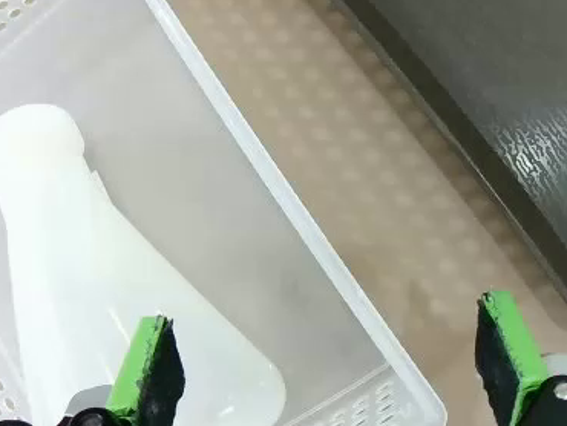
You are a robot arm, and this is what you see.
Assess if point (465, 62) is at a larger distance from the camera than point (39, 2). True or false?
False
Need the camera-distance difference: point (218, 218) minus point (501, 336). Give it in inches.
5.5 inches
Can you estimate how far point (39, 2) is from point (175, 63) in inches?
3.7 inches
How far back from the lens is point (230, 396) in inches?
9.8 inches
